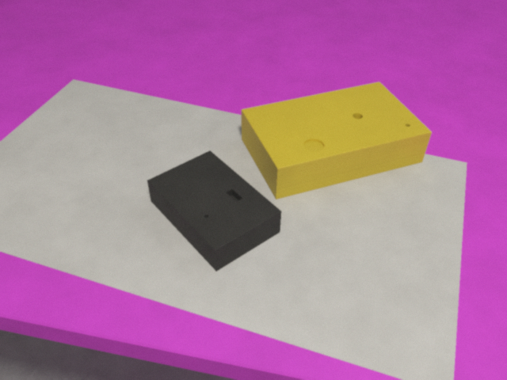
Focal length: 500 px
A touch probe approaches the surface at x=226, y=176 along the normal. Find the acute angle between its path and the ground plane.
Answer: 90°
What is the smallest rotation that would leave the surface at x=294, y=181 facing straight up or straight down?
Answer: 90°
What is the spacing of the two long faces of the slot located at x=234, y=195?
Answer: 0.9 centimetres
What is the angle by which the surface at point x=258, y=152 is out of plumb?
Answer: 0°
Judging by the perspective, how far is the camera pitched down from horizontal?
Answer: 43°
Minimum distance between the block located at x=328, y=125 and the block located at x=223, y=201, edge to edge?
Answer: 2.9 centimetres
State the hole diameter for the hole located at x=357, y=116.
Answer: 1.2 centimetres
